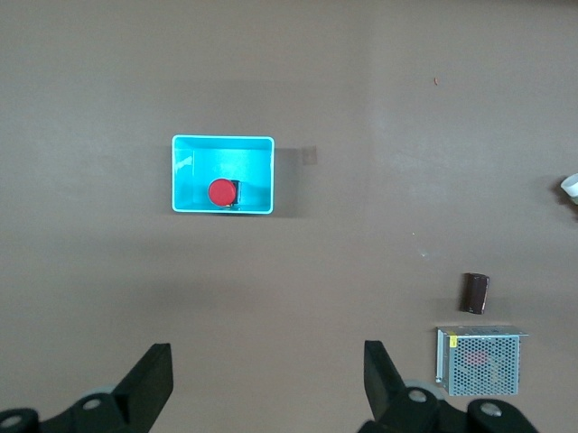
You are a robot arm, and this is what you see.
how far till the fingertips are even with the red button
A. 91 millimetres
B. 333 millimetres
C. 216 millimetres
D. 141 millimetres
B
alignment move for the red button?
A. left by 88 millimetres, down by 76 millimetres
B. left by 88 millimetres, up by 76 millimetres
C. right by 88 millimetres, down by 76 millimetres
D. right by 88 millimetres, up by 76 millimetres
B
